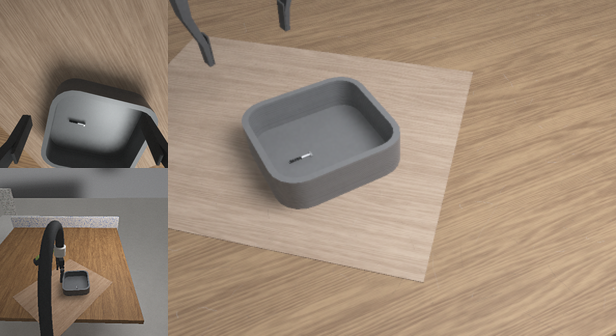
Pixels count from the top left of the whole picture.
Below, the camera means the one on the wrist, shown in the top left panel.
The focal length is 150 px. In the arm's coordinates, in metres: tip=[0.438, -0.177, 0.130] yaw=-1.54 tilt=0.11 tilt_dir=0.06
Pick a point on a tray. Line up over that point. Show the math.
Tray: pixel (102, 129)
Spot straight below the gripper: (85, 74)
Gap right in the picture ≈ 0.032 m
Gap up in the picture ≈ -0.106 m
Picture right, in the arm's axes = (cos(yaw), sin(yaw)) = (cos(-1.54), sin(-1.54)) = (0.031, -1.000)
Picture up, in the arm's axes = (-sin(yaw), cos(yaw)) = (1.000, 0.031)
Move = gap right × picture right + gap up × picture up = 0.032 × (0.031, -1.000) + (-0.106) × (1.000, 0.031) = (-0.105, -0.035) m
Target = tip + move = (0.438, -0.177) + (-0.105, -0.035) = (0.333, -0.212) m
Length of the move = √((-0.105)² + (-0.035)²) = 0.111 m
Lined up before the move (within 0.02 m)? 0.111 ≥ 0.02, so no
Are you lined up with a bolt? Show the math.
Bolt: pixel (77, 123)
Spot straight below the gripper: (85, 74)
Gap right in the picture ≈ -0.012 m
Gap up in the picture ≈ -0.088 m
Picture right, in the arm's axes = (cos(yaw), sin(yaw)) = (cos(-1.54), sin(-1.54)) = (0.031, -1.000)
Picture up, in the arm's axes = (-sin(yaw), cos(yaw)) = (1.000, 0.031)
Move = gap right × picture right + gap up × picture up = -0.012 × (0.031, -1.000) + (-0.088) × (1.000, 0.031) = (-0.088, 0.009) m
Target = tip + move = (0.438, -0.177) + (-0.088, 0.009) = (0.350, -0.168) m
Length of the move = √((-0.088)² + 0.009²) = 0.088 m
Lined up (within 0.02 m)? 0.088 ≥ 0.02, so no
